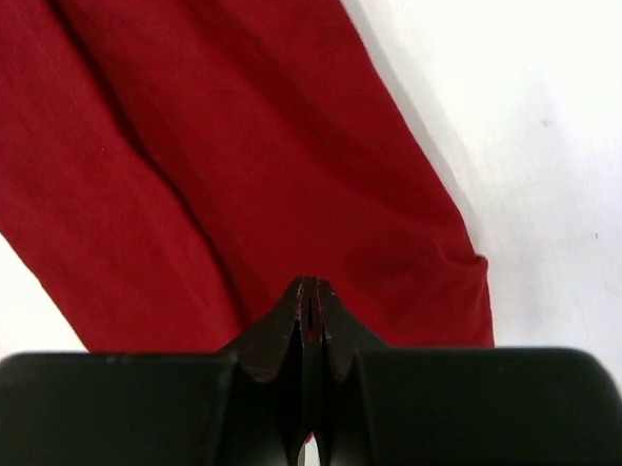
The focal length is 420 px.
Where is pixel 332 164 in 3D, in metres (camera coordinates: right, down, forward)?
(0.009, -0.029, 0.174)

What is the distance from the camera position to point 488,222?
180 millimetres

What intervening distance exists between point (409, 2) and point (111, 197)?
15.3 cm

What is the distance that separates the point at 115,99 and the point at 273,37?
0.07 metres

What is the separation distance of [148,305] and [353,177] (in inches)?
5.14

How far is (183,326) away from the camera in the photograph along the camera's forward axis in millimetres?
225

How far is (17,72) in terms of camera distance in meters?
0.17

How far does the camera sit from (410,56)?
0.15m

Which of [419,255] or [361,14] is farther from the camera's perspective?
[419,255]

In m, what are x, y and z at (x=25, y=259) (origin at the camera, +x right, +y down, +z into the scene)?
(-0.149, 0.014, 0.213)

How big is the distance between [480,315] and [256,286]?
0.10 metres

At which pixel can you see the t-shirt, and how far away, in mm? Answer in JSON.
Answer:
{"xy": [239, 136], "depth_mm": 171}

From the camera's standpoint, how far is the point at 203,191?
0.610ft

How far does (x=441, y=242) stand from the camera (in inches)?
6.96

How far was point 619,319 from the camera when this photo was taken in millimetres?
193

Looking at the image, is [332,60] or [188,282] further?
[188,282]

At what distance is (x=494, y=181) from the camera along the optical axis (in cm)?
17.1
